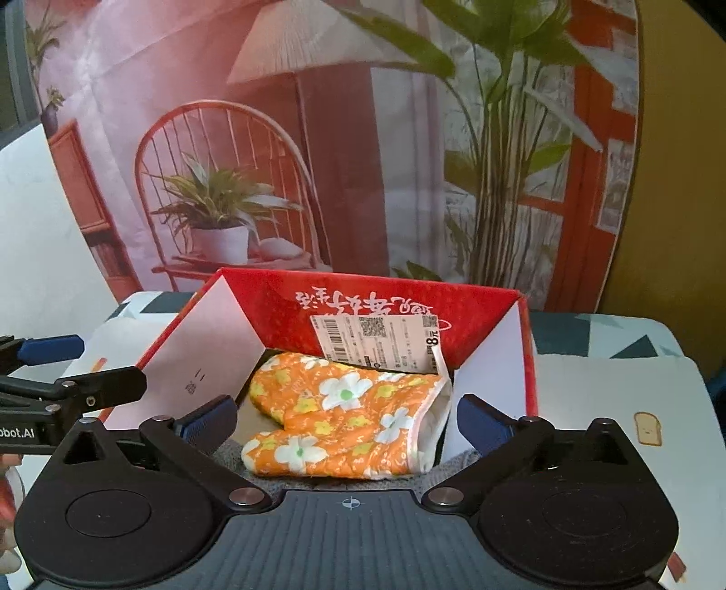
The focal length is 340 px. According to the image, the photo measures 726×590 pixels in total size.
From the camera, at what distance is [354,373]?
346mm

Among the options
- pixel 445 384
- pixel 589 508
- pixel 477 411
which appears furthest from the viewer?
pixel 445 384

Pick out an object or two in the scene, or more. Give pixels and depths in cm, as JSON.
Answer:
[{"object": "white printed price label", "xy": [377, 343], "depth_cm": 34.0}, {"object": "patterned bench cover", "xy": [613, 400], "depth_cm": 29.0}]

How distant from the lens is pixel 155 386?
26.4 centimetres

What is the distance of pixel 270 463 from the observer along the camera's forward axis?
0.851 feet

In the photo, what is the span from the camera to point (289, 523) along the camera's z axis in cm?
5.0

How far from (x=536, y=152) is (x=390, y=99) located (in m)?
0.21

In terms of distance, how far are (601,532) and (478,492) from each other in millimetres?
27

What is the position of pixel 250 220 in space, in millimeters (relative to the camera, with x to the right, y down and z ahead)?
(-178, -176, 587)

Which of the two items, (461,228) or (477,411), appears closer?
(477,411)

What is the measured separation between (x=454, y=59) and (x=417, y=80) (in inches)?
2.40

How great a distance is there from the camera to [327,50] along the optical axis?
0.36 meters

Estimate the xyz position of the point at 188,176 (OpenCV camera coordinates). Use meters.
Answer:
(-0.300, -0.263, 0.546)

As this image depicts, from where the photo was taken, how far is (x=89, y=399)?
132 millimetres

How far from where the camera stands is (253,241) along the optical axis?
0.62 metres

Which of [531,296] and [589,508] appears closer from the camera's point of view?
[589,508]

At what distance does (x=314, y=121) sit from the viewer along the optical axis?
43.7 centimetres

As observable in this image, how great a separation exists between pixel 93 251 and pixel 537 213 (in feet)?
3.47
